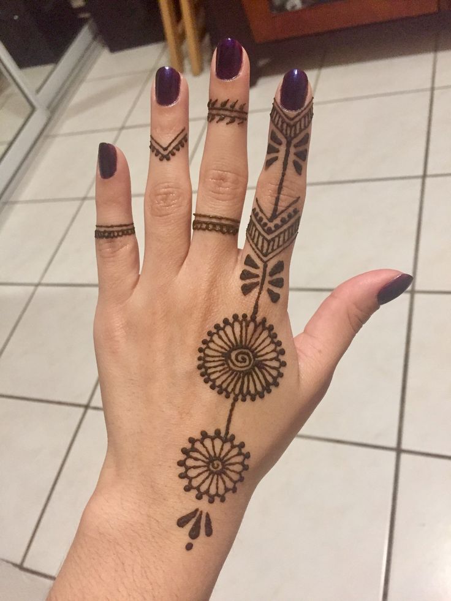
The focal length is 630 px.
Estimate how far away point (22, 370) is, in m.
1.112
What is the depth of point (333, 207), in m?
1.125
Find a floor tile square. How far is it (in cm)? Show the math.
Location: (69, 496)
Edges: (41, 571), (102, 413)
Apparent size = sqrt((102 - 41)^2 + (571 - 413)^2) = 169 px
Actual size: about 25.0 cm
Depth = focal length * actual size / apparent size = 630 * 25.0 / 169 = 93.2 cm
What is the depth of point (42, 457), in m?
0.988
